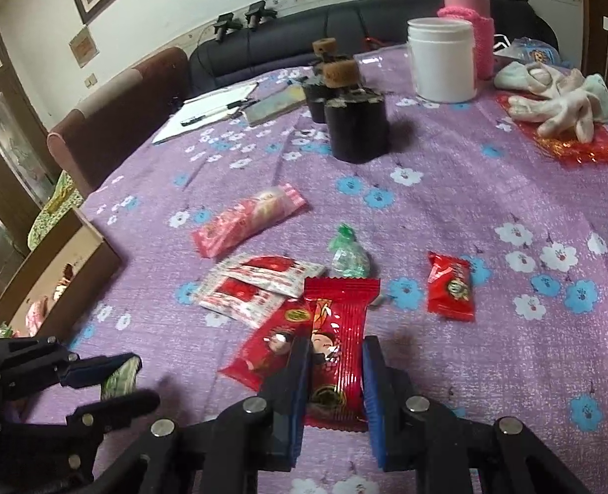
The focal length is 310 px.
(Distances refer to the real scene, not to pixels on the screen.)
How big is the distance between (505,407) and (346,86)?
10.99 inches

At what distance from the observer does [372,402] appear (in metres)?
0.080

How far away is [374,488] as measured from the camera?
0.357ft

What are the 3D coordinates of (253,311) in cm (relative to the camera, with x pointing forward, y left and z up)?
(18.8, 3.3, -4.0)

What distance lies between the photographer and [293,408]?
7.8 centimetres

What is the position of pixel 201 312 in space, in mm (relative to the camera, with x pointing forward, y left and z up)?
(216, 78, -47)

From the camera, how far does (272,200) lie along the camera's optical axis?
0.250 m

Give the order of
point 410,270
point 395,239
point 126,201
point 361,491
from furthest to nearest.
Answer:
1. point 126,201
2. point 395,239
3. point 410,270
4. point 361,491

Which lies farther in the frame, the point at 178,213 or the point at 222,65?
the point at 222,65

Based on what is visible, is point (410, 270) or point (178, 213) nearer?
point (410, 270)

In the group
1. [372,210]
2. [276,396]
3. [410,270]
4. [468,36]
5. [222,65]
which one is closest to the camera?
[276,396]

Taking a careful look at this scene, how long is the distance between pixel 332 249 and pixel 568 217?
17.8cm

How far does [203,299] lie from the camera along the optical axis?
8.49 inches

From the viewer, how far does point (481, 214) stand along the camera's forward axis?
0.647 feet

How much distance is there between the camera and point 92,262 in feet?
0.866

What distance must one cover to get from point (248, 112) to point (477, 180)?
37.4 cm

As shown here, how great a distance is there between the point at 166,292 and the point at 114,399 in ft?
0.395

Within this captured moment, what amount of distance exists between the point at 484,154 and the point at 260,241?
0.201m

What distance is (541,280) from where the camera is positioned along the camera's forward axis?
14.8cm

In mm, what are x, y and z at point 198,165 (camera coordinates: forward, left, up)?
(383, 142, 109)

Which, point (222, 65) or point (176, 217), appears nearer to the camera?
point (176, 217)

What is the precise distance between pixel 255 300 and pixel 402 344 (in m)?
0.095

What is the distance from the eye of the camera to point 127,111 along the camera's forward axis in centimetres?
126.0
